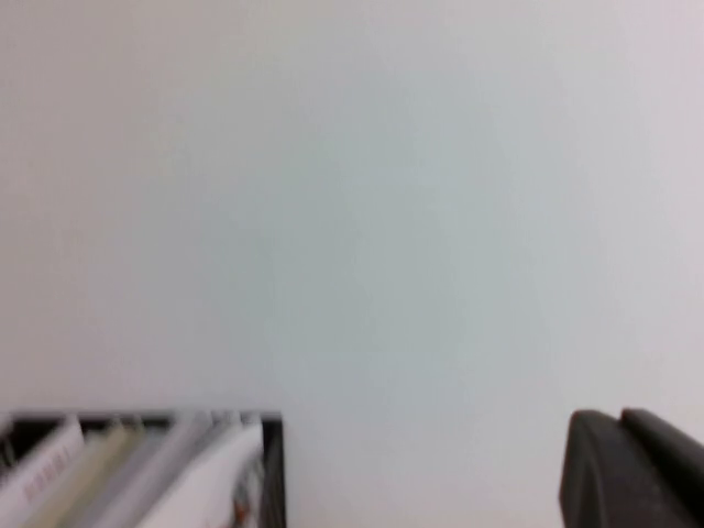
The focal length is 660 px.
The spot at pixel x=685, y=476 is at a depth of 9 centimetres.
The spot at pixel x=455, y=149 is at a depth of 49 centimetres.
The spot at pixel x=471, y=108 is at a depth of 48 centimetres.
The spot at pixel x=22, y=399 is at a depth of 57 centimetres.
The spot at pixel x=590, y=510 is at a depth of 10 centimetres.
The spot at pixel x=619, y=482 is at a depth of 9 centimetres.
